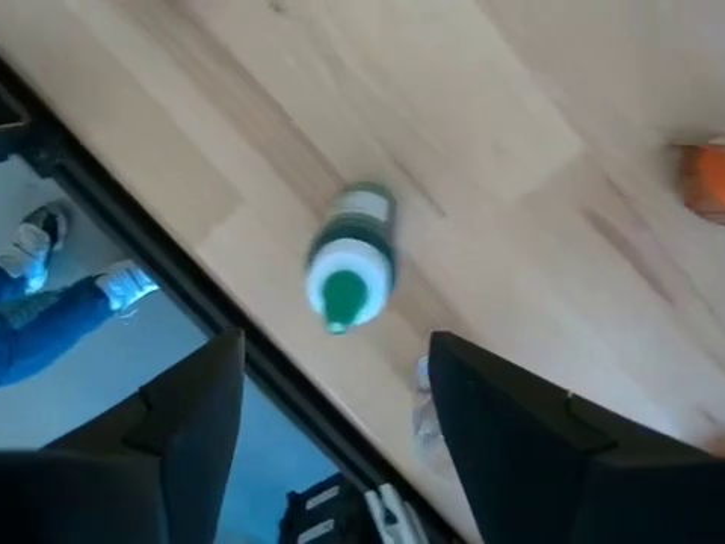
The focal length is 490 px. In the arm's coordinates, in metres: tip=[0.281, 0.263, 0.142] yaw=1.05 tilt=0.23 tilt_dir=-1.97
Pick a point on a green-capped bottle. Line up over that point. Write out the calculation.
Green-capped bottle: at (349, 284)
Going straight down, the gripper lands at: (368, 255)
Error right in the image ≈ -0.005 m
Error up in the image ≈ -0.007 m
Image right, in the arm's axes = (cos(yaw), sin(yaw)) = (cos(1.05), sin(1.05)) = (0.498, 0.867)
Image up, in the arm's axes = (-sin(yaw), cos(yaw)) = (-0.867, 0.498)
Move = error right · image right + error up · image up = -0.005 · (0.498, 0.867) + (-0.007) · (-0.867, 0.498) = (0.004, -0.008) m
Goal = tip + move = (0.281, 0.263) + (0.004, -0.008) = (0.285, 0.255) m
Distance to move = √(0.004² + (-0.008)²) = 0.009 m
Already lined up (within 0.02 m)? 0.009 < 0.02, so yes
